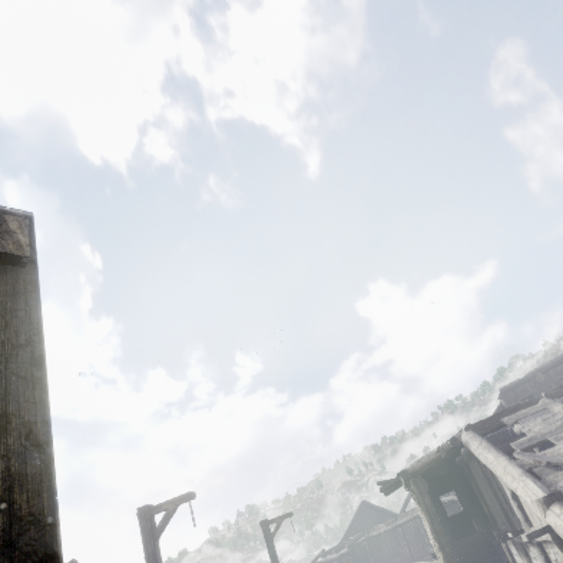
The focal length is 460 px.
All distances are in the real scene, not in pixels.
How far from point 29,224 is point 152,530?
11460 millimetres

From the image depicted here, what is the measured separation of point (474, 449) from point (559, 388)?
3465 millimetres

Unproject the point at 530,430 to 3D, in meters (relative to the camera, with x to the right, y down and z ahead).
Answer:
(6.92, 4.19, 11.98)

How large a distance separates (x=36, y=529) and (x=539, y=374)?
1053 inches

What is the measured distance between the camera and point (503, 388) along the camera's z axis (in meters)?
24.3

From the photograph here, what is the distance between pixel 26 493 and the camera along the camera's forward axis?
1.17 m

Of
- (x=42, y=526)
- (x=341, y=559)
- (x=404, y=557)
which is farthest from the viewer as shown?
(x=341, y=559)

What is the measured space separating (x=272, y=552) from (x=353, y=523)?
1157 inches

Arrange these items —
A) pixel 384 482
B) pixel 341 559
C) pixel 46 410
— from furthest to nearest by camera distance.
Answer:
pixel 341 559
pixel 384 482
pixel 46 410

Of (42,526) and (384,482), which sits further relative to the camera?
(384,482)

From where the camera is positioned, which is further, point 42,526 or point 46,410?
point 46,410

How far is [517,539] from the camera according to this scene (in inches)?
450

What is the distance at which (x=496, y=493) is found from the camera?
12474 mm

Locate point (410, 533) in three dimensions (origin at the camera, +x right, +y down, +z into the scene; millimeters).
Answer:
(10535, 20657, 34501)

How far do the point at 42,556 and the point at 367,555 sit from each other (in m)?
45.0

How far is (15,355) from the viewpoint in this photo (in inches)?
55.5

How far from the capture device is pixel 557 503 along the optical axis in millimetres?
8054

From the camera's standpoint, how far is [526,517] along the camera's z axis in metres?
10.0

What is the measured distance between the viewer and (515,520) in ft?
37.9

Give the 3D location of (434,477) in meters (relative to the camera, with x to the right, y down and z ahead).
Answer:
(6.15, 7.93, 17.19)

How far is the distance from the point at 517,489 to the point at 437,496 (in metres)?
10.5

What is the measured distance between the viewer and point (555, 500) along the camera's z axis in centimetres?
815
